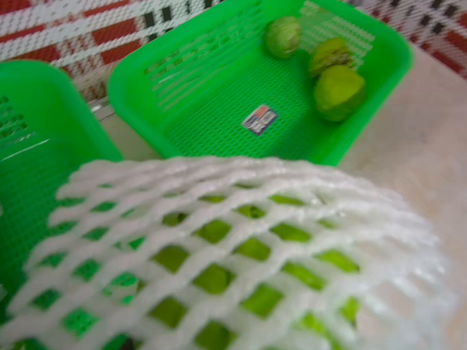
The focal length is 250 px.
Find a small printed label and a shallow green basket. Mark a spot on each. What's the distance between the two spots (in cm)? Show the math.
Small printed label: at (262, 117), depth ≈ 39.4 cm
Shallow green basket: at (192, 83), depth ≈ 38.1 cm
Gap across the image ≈ 11.6 cm
Depth gap = 39.4 - 38.1 = 1.3 cm
Distance = sqrt(gap across the image^2 + depth gap^2) = sqrt(11.6^2 + 1.3^2) = 11.7 cm
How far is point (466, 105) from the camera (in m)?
0.46
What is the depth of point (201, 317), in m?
0.04
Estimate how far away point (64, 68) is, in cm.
36.7
